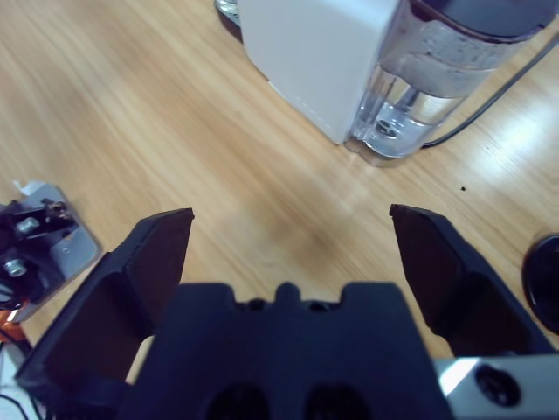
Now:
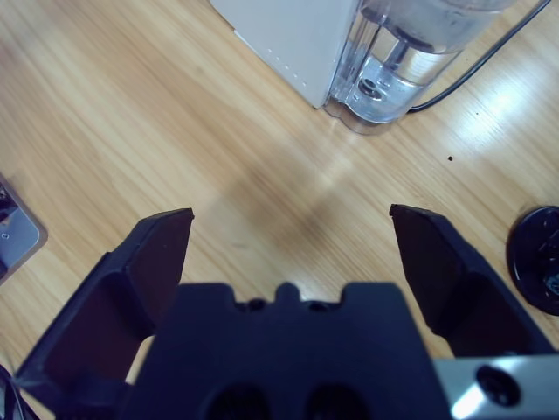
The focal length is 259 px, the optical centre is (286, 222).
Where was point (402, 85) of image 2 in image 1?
[414, 125]
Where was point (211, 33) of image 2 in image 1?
[248, 83]
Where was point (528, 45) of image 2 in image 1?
[536, 86]
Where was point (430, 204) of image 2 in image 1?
hidden
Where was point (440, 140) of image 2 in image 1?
[453, 172]
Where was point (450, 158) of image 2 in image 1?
[463, 189]
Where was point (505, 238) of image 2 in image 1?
[520, 264]
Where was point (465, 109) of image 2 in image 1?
[476, 144]
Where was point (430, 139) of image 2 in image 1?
[443, 171]
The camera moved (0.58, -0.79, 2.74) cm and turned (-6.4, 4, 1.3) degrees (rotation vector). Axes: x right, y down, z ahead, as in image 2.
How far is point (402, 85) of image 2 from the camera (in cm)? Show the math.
Match in image 1: (414, 125)
Lens distortion: small
Without the rotation = (414, 125) rotated by (6.4, -4, -1.3) degrees = (395, 91)
Shift in x = 395 - 402 = -7 px, too small to triangulate
Depth by eye ≈ 19.5 cm
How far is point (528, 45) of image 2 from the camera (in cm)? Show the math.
Match in image 1: (536, 86)
Lens distortion: too large to triangulate
Depth by eye ≈ 29.8 cm
